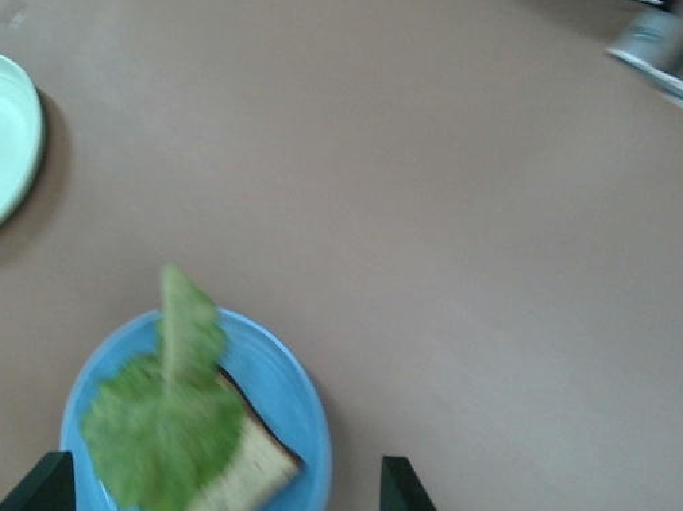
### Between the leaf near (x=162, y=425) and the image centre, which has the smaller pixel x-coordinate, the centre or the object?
the object

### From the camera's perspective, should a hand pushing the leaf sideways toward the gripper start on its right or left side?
left

